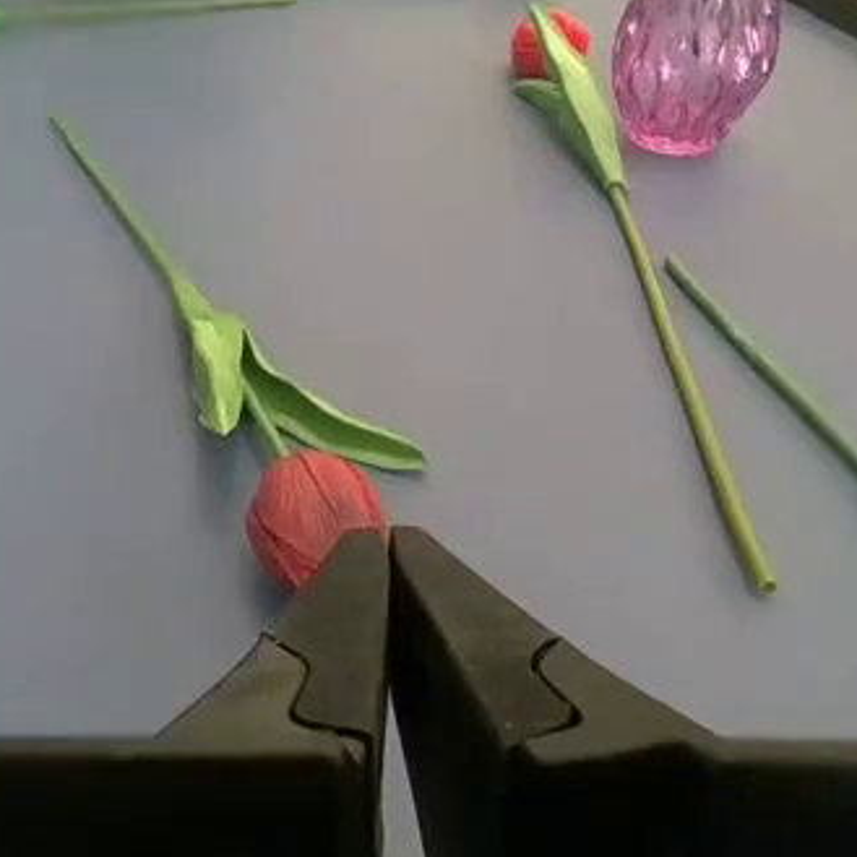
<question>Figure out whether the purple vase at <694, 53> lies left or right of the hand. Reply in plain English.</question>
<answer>It's right for the purple vase at <694, 53>.</answer>
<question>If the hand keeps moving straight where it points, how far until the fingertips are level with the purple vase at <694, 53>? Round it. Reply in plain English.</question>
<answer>Something like 25 cm.</answer>
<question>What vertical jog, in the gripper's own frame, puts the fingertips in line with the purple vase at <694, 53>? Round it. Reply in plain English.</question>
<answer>It's 8 cm up.</answer>
